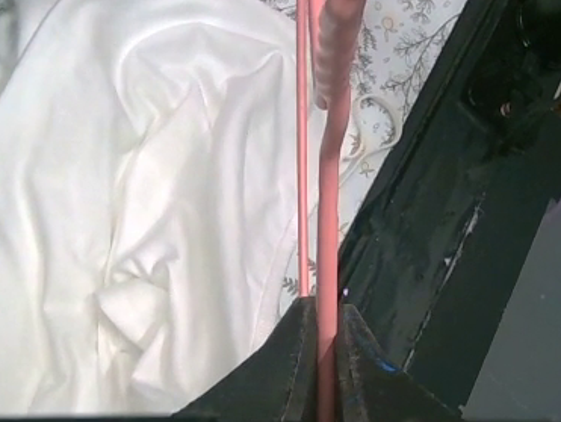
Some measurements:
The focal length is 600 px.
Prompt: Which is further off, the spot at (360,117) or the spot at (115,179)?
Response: The spot at (360,117).

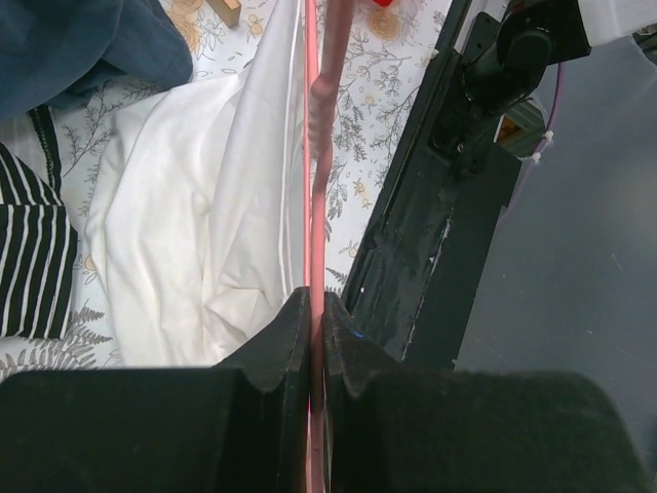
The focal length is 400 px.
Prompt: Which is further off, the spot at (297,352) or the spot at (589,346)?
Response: The spot at (589,346).

